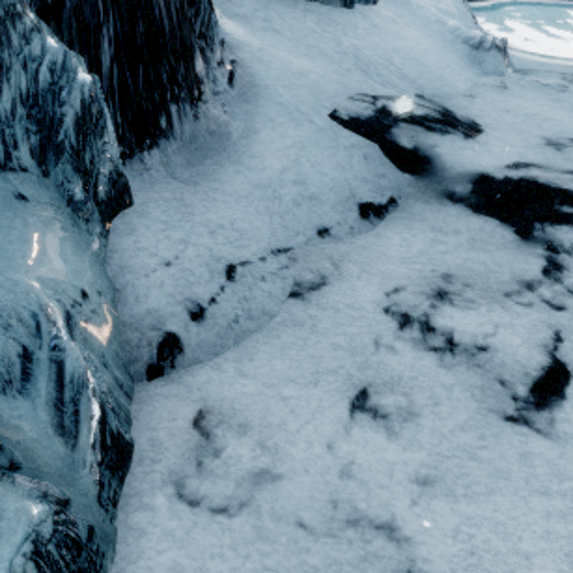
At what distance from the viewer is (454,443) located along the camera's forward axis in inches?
180

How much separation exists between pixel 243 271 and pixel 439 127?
4686mm

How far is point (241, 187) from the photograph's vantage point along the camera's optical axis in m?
6.82

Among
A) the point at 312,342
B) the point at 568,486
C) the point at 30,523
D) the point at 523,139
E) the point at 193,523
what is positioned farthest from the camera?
the point at 523,139

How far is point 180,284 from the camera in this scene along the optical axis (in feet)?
17.0

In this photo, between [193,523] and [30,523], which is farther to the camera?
[193,523]

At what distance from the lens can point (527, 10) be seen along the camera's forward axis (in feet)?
77.9

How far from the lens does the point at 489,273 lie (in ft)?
20.9

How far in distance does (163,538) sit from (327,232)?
3.87 meters

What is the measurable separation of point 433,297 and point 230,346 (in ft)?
6.87

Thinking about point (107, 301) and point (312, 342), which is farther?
point (312, 342)

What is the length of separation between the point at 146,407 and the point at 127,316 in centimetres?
79

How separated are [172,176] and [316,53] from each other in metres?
4.62

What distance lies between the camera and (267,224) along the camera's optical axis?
6.46 m

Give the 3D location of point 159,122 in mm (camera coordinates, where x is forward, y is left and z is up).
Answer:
(6437, 1423, 1822)

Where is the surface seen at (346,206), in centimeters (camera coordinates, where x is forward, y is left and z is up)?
(705, -67, 95)

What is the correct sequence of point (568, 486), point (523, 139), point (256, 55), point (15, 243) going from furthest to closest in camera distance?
point (523, 139), point (256, 55), point (568, 486), point (15, 243)

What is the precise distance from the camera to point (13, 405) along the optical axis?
3.42 meters

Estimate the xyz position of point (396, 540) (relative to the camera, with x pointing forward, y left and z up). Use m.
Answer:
(3.92, -0.68, -1.60)

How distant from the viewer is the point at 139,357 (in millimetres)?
4722

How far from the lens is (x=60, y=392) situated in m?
3.64

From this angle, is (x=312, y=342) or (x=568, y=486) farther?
(x=312, y=342)

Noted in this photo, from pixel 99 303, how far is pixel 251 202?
2.59 meters
